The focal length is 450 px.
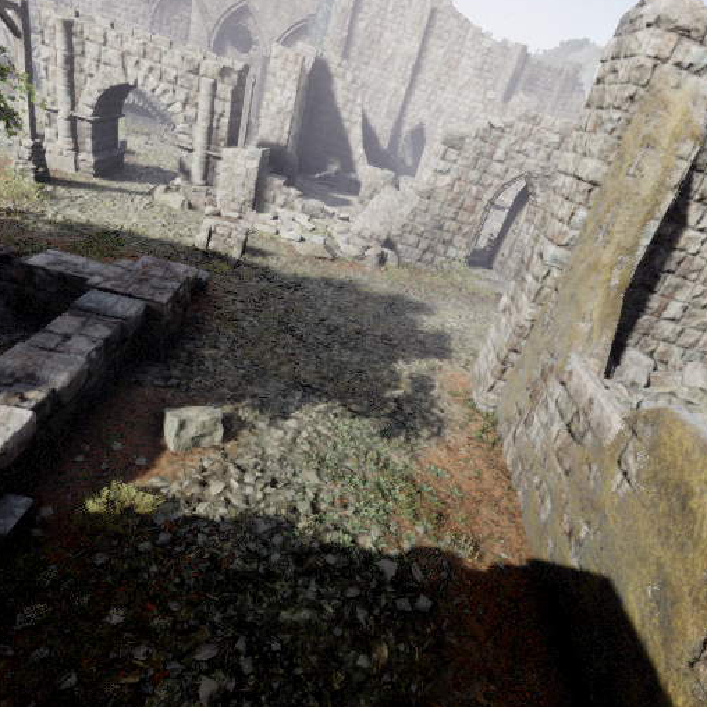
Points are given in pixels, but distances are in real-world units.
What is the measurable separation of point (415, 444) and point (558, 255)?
411 centimetres

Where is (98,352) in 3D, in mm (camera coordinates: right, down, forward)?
(-3528, -20, 6324)

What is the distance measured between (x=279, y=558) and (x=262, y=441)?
1.99 meters

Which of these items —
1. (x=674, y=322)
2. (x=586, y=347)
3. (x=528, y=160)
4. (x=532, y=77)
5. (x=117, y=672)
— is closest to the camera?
(x=117, y=672)

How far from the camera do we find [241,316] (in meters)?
10.2

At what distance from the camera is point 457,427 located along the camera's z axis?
8432 mm

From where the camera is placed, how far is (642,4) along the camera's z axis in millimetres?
6365

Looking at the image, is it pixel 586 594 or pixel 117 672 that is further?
pixel 586 594

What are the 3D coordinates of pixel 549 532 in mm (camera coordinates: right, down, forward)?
(2645, 2402, 6006)

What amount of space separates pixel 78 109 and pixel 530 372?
16.8 metres

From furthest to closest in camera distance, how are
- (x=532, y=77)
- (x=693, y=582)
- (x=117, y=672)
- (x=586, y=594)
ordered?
(x=532, y=77) > (x=586, y=594) > (x=117, y=672) > (x=693, y=582)

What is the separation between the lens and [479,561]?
5953mm

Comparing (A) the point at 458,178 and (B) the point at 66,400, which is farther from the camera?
(A) the point at 458,178

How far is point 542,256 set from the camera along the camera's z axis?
7.91 meters

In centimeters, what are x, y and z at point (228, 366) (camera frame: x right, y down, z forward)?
(-231, 24, 843)

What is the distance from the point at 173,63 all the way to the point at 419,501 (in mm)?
15752

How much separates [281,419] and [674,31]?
26.8ft

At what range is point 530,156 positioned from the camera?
15.2 m

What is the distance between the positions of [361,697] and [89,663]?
94.8 inches

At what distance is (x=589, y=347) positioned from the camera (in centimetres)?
677

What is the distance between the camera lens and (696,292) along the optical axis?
7974 mm

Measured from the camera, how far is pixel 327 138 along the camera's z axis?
80.3ft

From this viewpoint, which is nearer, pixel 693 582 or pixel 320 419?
pixel 693 582
